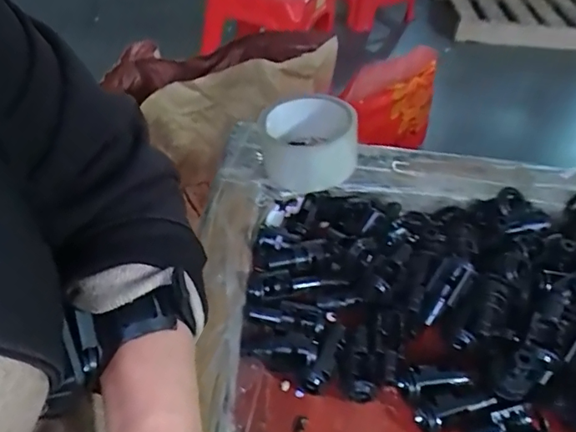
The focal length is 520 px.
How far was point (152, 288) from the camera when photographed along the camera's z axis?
0.267 metres

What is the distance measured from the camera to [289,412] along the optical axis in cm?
34.3

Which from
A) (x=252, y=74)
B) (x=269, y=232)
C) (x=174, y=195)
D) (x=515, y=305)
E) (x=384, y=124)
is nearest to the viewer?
(x=174, y=195)

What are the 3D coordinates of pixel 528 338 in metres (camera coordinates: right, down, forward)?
(0.161, 0.082, 0.346)

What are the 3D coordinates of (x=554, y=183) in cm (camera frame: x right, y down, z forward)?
(25.8, -3.2, 50.0)

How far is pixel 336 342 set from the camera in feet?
1.181

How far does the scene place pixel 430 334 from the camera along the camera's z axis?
0.381 m

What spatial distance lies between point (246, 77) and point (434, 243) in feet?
1.561

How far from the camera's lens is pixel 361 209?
1.449ft

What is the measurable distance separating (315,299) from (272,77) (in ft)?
1.436

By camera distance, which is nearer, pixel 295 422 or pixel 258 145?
pixel 295 422

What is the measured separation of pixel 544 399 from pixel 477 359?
4.7 cm

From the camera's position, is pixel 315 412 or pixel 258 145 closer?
pixel 315 412

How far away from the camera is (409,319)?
38.0cm

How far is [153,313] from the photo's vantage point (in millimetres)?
266

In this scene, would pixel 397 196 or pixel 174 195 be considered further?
pixel 397 196

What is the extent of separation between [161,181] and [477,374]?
25.6 centimetres

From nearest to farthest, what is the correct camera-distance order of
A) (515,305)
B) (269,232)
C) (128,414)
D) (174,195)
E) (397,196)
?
1. (128,414)
2. (174,195)
3. (515,305)
4. (269,232)
5. (397,196)

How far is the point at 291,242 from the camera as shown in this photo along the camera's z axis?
16.71 inches

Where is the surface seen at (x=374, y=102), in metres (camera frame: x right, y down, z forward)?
(0.139, -0.182, 0.833)

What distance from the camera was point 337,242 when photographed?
41.1 cm

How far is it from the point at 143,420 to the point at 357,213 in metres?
0.264

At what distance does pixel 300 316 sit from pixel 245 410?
77mm
